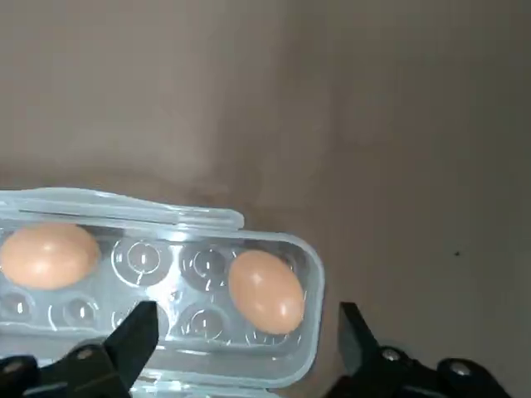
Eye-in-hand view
Please find the distance between the end egg near (265, 291) and the gripper's fingertips. I need it in centimeters. Return JSON.
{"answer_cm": 3.8}
